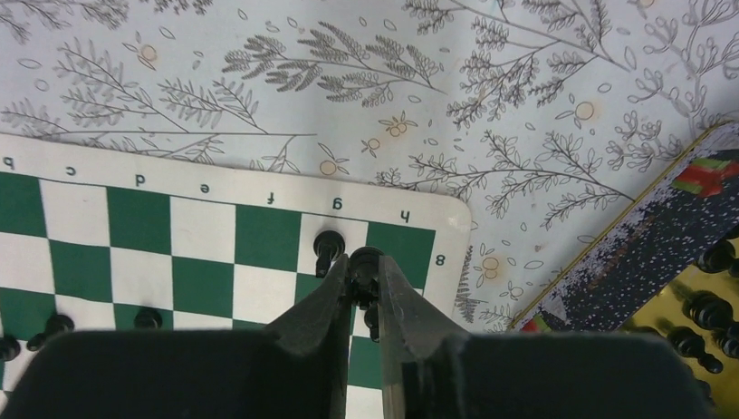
Query: Depth estimate for the surface at (x=145, y=210), please.
Result: 22.0 cm
Query: I want to know how far the surface at (x=153, y=92) is from the camera.
Result: 20.3 cm
Query: Estimate the real-world distance between the surface at (x=607, y=291) and the surface at (x=145, y=210).
Result: 24.6 cm
Query: depth of the surface at (x=690, y=152)
Result: 19.8 cm
Query: How distant is the surface at (x=153, y=92) from the surface at (x=283, y=90)?
Result: 6.8 cm
Query: How far from the surface at (x=367, y=36) is the surface at (x=690, y=152)?
Result: 17.4 cm
Query: How far is the surface at (x=607, y=291) from where the picture was taken?
Result: 18.6 cm
